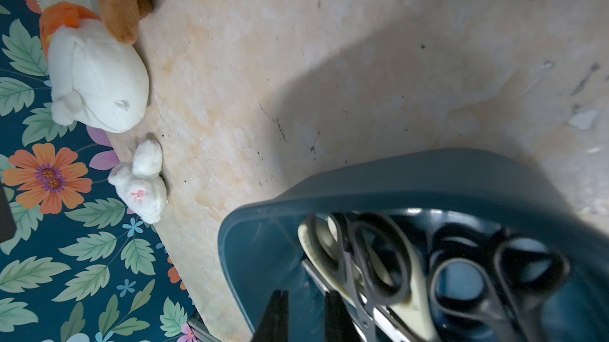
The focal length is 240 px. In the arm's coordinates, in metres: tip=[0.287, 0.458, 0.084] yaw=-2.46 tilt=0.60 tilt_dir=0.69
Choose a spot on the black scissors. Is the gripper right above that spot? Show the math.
Black scissors: pixel (506, 305)
Where the gripper would land: (347, 236)
Gap right in the picture ≈ 0.071 m
Gap up in the picture ≈ -0.006 m
Picture right, in the arm's axes = (cos(yaw), sin(yaw)) = (cos(-2.46), sin(-2.46)) = (-0.777, -0.630)
Picture up, in the arm's axes = (-sin(yaw), cos(yaw)) = (0.630, -0.777)
Move = gap right · picture right + gap up · picture up = 0.071 · (-0.777, -0.630) + (-0.006) · (0.630, -0.777) = (-0.059, -0.040) m
New position = tip + move = (0.287, 0.458) + (-0.059, -0.040) = (0.228, 0.418) m
Distance to move = √((-0.059)² + (-0.040)²) = 0.071 m
Lined up (within 0.02 m)? 0.071 ≥ 0.02, so no
